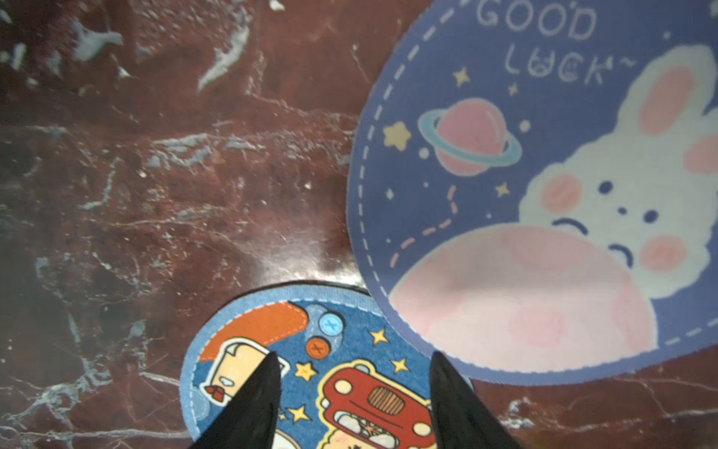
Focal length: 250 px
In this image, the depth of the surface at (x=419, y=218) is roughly 115 millimeters.
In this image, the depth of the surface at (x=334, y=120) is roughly 109 millimeters.
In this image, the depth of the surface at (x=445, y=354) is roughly 132 millimeters.
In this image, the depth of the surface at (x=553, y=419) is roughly 140 millimeters.
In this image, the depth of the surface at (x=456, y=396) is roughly 71 millimeters.
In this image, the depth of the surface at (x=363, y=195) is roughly 115 millimeters.
